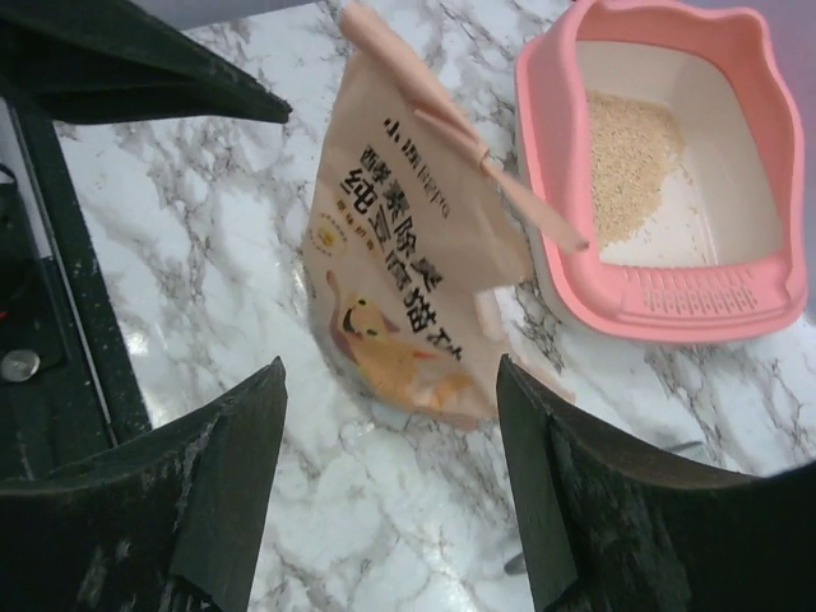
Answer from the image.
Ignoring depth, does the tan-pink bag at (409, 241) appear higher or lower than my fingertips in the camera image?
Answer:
Higher
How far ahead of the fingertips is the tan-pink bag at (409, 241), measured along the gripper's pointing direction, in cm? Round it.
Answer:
About 15 cm
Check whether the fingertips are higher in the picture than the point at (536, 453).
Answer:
Yes
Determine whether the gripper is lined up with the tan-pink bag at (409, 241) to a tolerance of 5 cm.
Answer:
No
